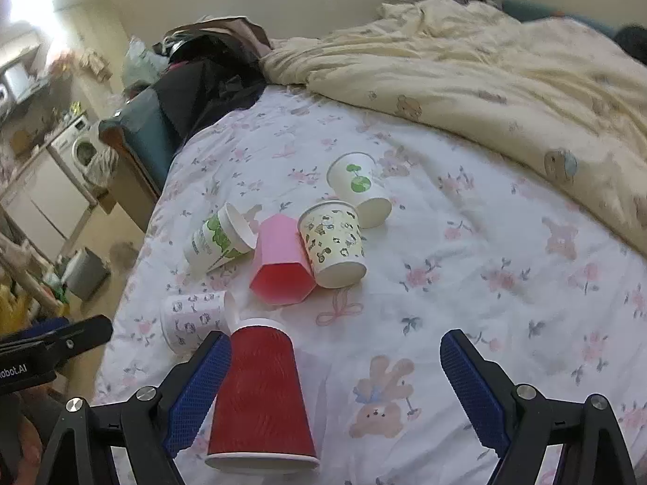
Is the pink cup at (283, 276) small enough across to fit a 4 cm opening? Nope
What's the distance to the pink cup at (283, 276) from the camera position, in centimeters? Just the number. 28.3
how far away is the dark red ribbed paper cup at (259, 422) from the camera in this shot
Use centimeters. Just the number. 16.6
